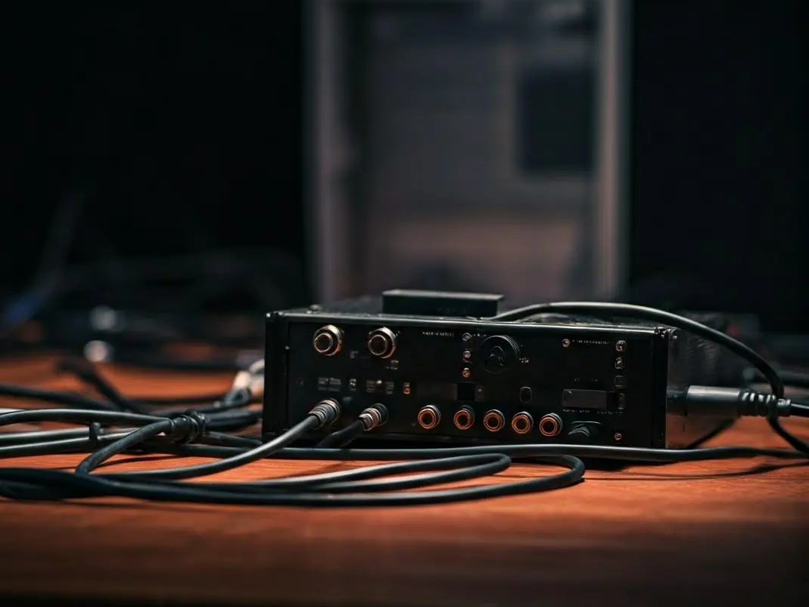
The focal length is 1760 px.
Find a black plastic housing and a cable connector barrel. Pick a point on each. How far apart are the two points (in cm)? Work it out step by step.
Black plastic housing: at (483, 376), depth ≈ 75.6 cm
Cable connector barrel: at (727, 403), depth ≈ 75.7 cm
Gap across the image ≈ 10.6 cm
Depth gap = 75.7 - 75.6 = 0.1 cm
Total distance = sqrt(gap across the image^2 + depth gap^2) = sqrt(10.6^2 + 0.1^2) = 10.6 cm
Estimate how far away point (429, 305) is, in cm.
79.1
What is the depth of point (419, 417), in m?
0.763
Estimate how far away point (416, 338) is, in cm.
76.3
